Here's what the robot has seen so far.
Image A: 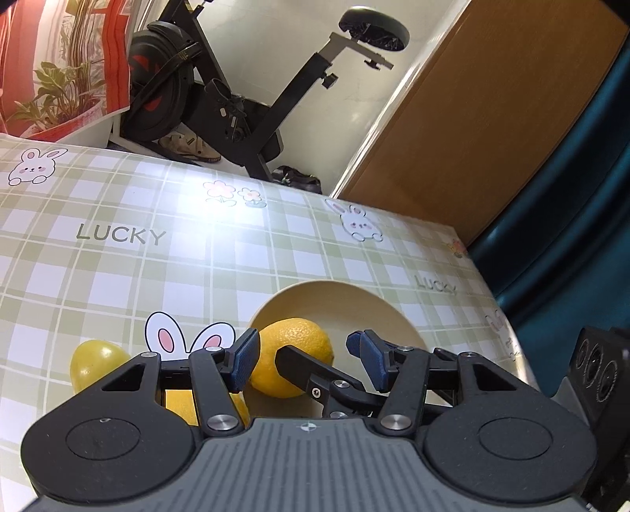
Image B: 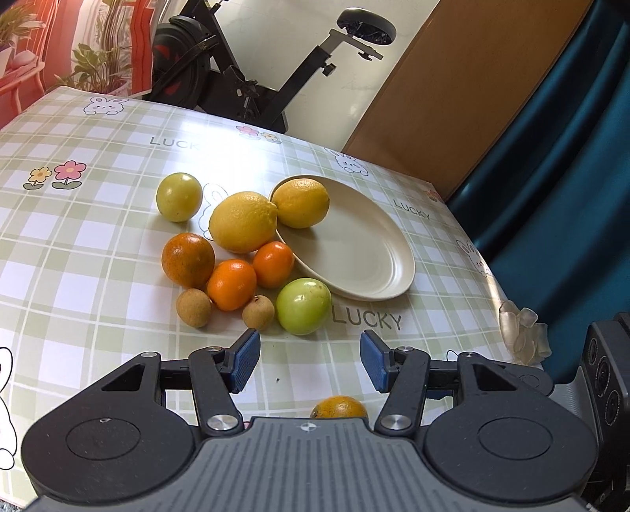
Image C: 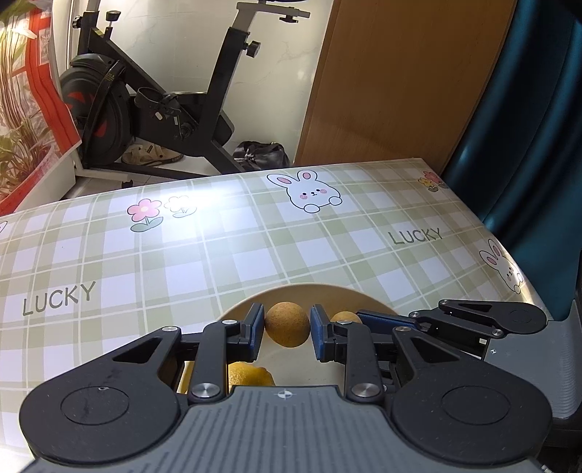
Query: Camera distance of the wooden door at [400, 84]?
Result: 385 mm
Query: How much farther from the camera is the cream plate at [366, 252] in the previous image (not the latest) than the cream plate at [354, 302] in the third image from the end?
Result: 80 mm
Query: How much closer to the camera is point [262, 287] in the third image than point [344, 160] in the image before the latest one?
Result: 304 mm
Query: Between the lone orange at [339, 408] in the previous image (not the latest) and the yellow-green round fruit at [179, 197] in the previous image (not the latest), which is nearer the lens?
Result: the lone orange
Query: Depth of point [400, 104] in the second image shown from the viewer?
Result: 610 mm
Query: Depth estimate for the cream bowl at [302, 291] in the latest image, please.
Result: 209 mm
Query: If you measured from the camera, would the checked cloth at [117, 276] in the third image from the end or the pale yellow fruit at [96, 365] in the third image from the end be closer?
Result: the pale yellow fruit
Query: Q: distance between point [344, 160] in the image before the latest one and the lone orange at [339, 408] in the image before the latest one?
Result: 468 mm
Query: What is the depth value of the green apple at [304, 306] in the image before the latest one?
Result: 225 mm
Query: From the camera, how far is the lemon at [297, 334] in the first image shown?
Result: 189 mm
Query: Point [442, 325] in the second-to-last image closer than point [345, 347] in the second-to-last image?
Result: no
